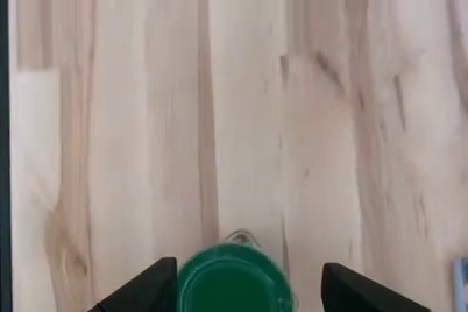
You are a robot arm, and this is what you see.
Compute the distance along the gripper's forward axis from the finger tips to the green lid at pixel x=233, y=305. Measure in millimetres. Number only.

17

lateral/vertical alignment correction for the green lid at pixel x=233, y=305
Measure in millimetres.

5 to the left, 21 down

